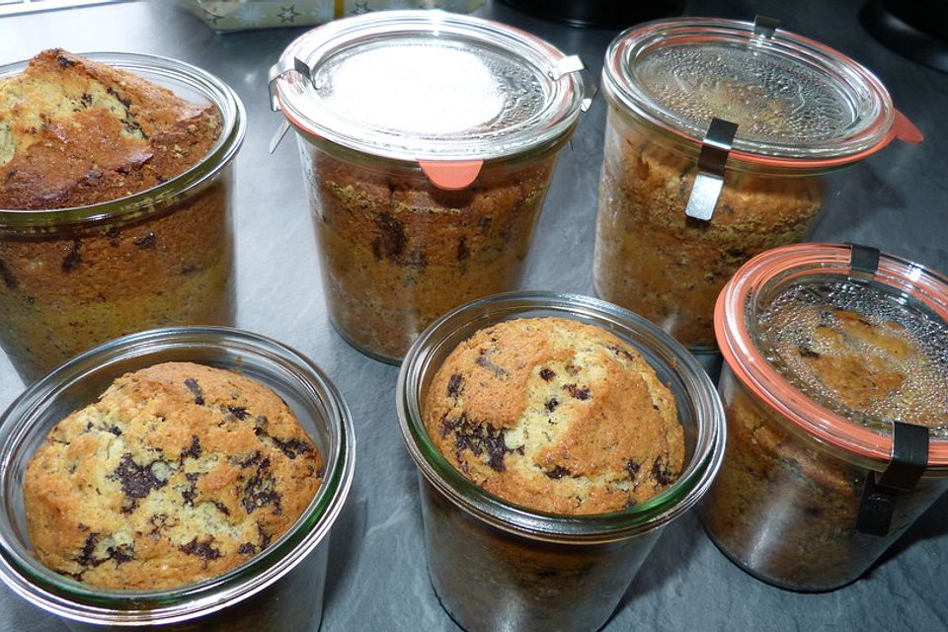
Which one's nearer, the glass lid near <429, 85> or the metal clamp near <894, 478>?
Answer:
the metal clamp
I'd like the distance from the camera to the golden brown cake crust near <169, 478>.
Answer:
around 35 cm
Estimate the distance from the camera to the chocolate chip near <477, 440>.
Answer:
around 38 cm
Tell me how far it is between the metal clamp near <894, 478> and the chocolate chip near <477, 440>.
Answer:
around 13 cm
